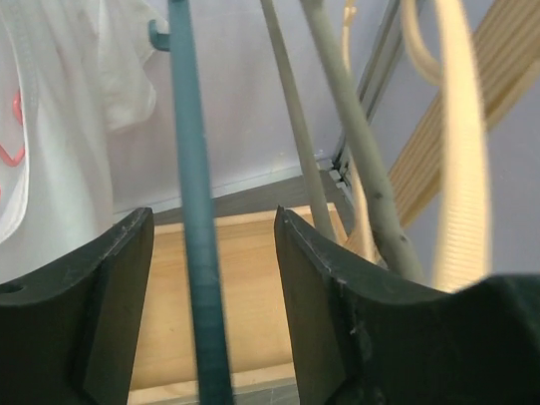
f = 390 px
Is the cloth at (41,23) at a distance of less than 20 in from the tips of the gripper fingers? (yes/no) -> yes
